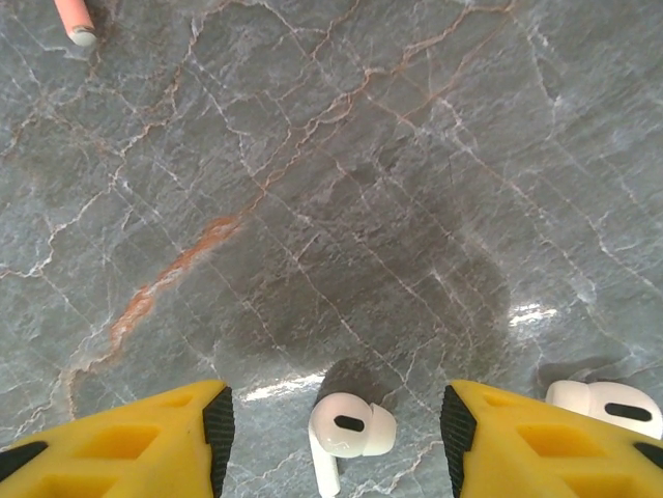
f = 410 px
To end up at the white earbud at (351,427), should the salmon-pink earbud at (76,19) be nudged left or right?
Right
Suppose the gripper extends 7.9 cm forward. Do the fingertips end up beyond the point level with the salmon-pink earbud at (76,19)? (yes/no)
Yes
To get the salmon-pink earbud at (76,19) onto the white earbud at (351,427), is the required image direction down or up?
Down
